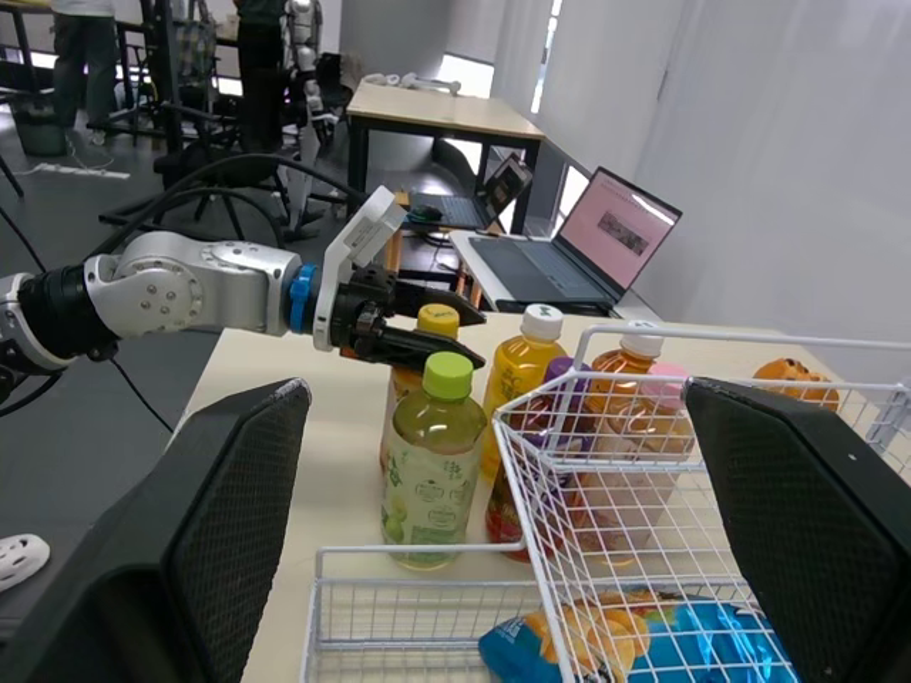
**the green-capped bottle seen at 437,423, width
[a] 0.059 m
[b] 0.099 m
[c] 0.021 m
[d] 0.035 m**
a

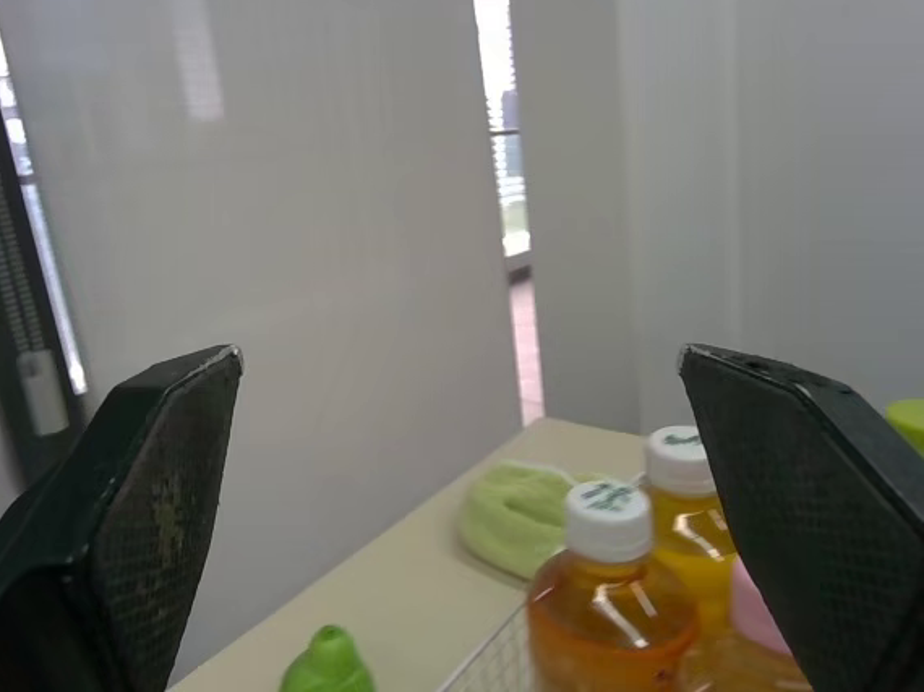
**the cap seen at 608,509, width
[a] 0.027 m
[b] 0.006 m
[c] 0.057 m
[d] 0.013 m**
a

